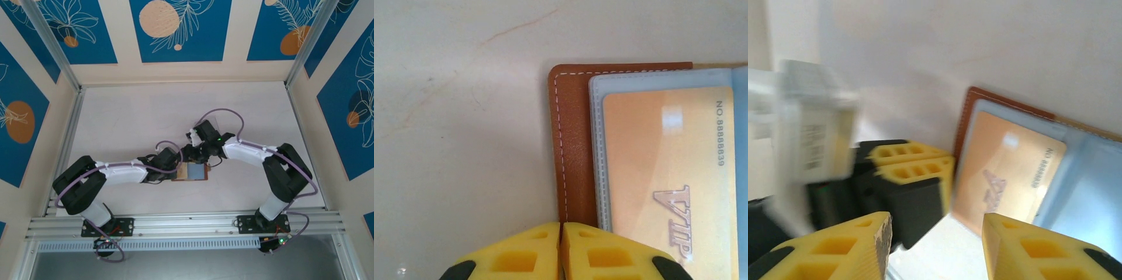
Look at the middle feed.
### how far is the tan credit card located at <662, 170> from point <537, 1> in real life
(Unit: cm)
7.0 cm.

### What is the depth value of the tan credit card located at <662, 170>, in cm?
8.6 cm.

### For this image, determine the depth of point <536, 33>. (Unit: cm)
8.2 cm.

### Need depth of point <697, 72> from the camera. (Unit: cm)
8.6 cm.

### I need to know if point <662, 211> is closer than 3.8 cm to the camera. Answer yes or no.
No.

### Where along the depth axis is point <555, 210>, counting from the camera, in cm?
8.9 cm.

